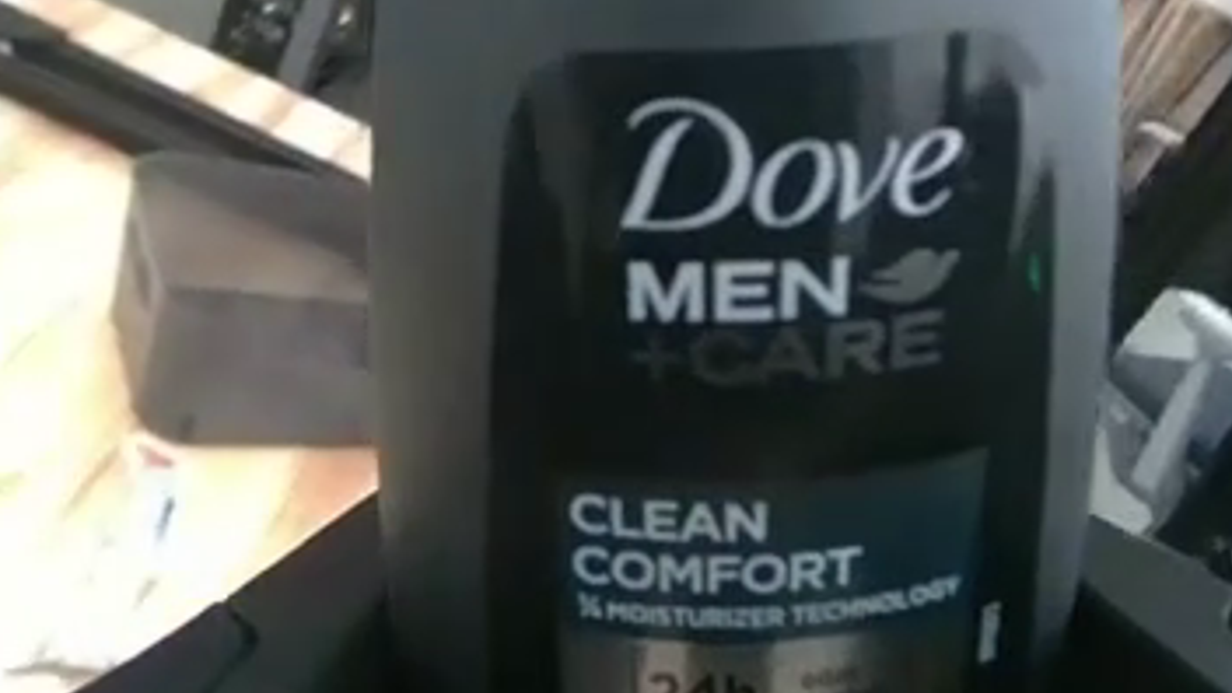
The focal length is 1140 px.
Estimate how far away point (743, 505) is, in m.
0.061
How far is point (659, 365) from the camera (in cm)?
6.0
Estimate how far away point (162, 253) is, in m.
0.535
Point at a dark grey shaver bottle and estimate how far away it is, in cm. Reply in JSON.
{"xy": [750, 12], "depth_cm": 5.5}
